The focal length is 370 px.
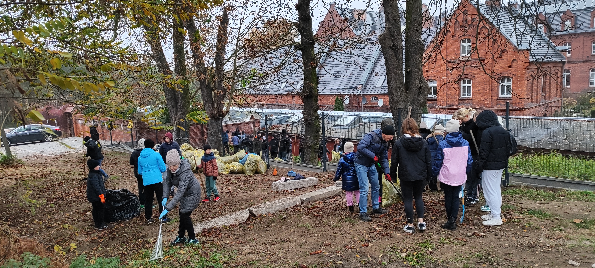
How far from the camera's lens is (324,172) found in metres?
10.9

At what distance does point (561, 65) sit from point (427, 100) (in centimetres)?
935

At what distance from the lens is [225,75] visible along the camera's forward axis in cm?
1370

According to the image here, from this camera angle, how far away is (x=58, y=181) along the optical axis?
465 inches

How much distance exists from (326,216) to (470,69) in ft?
81.6

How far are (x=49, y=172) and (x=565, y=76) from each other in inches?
688

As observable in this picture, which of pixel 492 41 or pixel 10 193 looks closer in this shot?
pixel 492 41

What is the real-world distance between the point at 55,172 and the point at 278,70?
9.01 meters

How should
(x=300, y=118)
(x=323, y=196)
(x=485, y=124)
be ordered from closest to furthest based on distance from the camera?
(x=485, y=124)
(x=323, y=196)
(x=300, y=118)

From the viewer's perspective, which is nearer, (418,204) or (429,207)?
(418,204)

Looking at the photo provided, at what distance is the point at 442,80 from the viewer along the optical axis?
28.2 metres

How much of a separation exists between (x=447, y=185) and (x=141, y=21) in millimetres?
5631

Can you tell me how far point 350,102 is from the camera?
31250mm

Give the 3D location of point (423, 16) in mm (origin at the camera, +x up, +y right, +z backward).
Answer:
(2147, 2319, -6707)

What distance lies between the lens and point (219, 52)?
43.6 ft

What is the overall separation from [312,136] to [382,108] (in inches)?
701

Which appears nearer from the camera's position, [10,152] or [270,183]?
[270,183]

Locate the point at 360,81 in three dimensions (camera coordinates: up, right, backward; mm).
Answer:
(4541, 5437, -31469)

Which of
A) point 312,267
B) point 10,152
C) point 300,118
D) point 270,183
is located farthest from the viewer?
point 10,152

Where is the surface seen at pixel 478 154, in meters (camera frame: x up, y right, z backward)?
(-0.30, 2.58, -5.20)

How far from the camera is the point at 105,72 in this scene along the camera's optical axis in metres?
5.50

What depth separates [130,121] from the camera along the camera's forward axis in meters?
6.30

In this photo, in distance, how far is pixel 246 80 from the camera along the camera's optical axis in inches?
495
